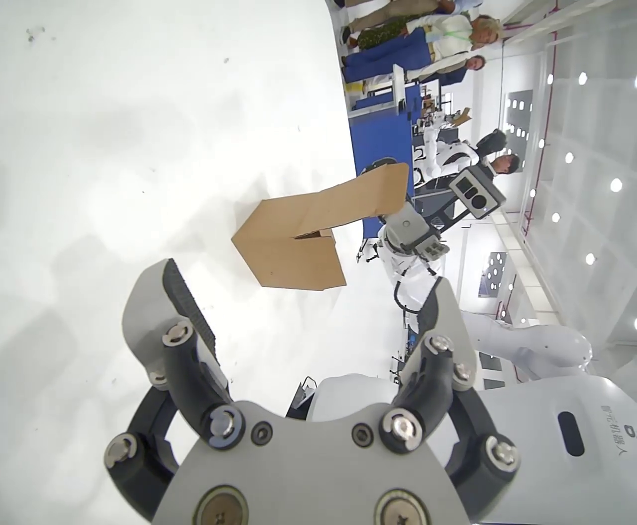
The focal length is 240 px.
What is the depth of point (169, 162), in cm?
19.4
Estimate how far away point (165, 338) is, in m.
0.074
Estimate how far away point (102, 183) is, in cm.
15.2
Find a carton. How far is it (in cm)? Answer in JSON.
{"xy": [293, 248], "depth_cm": 23.8}
